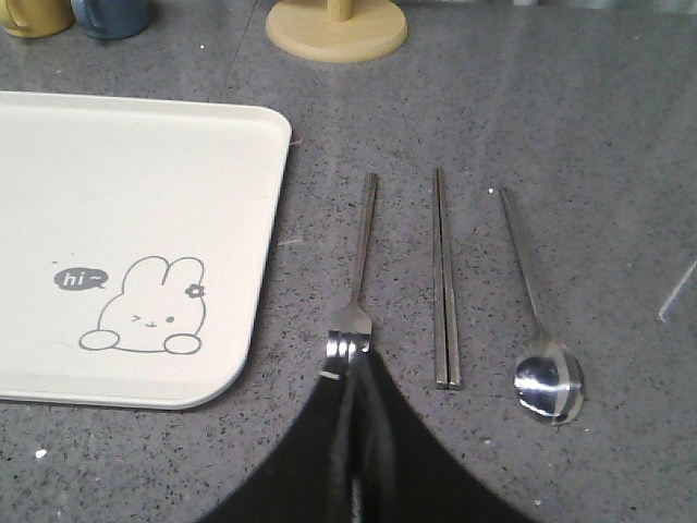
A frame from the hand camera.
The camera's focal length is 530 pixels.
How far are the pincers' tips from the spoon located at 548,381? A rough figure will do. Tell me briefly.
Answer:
The fingertips are 21 cm from the spoon located at 548,381.
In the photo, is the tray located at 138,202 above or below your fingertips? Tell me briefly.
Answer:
The tray located at 138,202 appears above the fingertips in the photo.
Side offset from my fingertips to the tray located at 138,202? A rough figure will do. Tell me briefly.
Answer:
Roughly 15 cm left.
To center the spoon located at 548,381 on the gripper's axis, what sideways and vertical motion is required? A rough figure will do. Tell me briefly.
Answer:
Go 11 cm right and 10 cm down.
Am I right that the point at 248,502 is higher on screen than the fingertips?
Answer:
No.
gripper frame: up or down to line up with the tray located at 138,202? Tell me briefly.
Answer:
It's down in the gripper's frame.
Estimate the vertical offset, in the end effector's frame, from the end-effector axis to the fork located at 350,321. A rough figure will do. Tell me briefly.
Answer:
Move the gripper 8 cm down.
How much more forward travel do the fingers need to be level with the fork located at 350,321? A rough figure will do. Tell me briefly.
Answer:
Still 19 cm.
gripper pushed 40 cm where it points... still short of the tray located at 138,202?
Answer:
No
